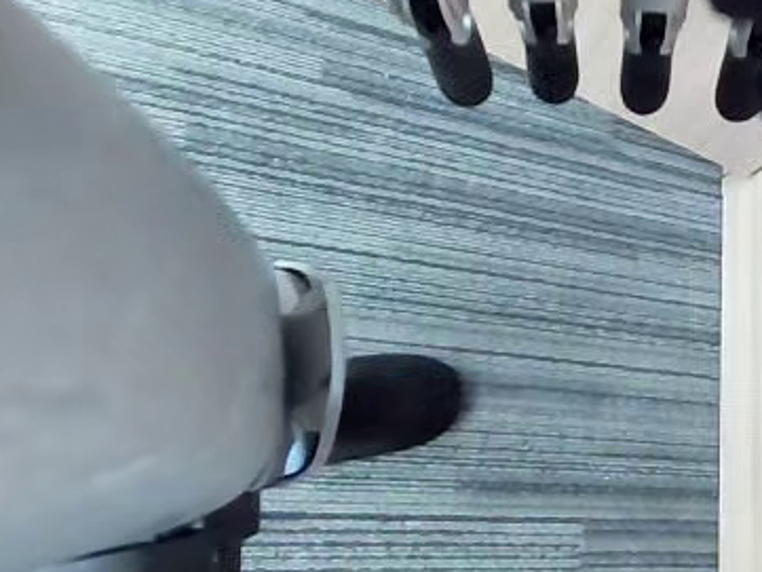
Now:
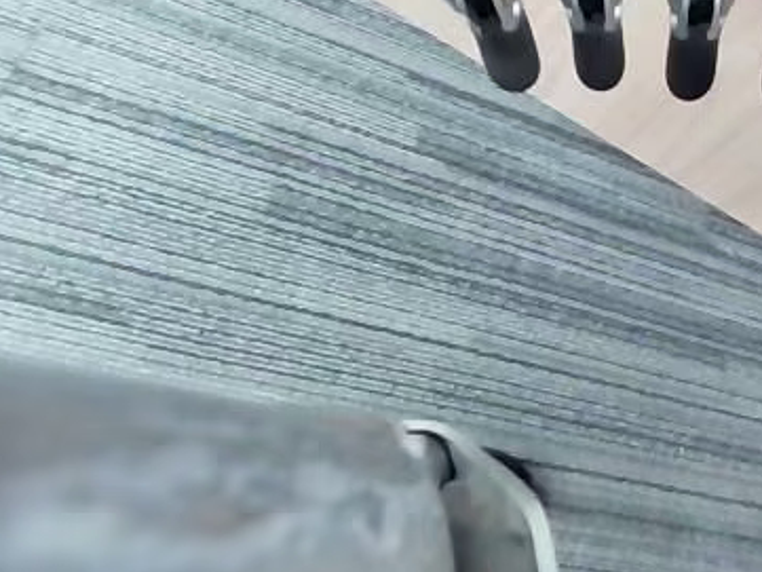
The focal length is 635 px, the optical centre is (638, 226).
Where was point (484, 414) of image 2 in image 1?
[411, 312]
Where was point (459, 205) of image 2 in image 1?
[368, 130]
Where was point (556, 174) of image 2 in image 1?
hidden
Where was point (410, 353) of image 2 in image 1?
[336, 264]
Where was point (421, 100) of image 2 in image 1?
[321, 35]
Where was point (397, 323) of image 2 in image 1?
[321, 239]
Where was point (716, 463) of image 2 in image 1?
[632, 340]
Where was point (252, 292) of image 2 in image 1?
hidden
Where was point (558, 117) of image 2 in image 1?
hidden
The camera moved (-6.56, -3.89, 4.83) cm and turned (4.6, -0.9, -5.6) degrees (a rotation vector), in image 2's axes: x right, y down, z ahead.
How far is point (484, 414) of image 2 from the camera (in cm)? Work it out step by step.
In image 1: (411, 312)
Lens distortion: small
Corrected for the turn = (411, 312) rotated by (-4.6, 0.9, 5.6) degrees = (410, 341)
Parallax in x = 410 − 484 = -74 px
Pixels from centre = 410 − 638 = -228 px
Depth = (focal length × move right − pixels from centre × move ahead) ÷ parallax = (635 × (-6.56) − (-228) × 4.83) ÷ (-74) = (-4165.6 − (-1101.24)) ÷ (-74) = -3064.36 ÷ (-74) = 41.4 cm
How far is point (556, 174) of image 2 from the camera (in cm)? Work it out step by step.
In image 1: hidden, so can't triangulate
Depth ≈ 48.8 cm
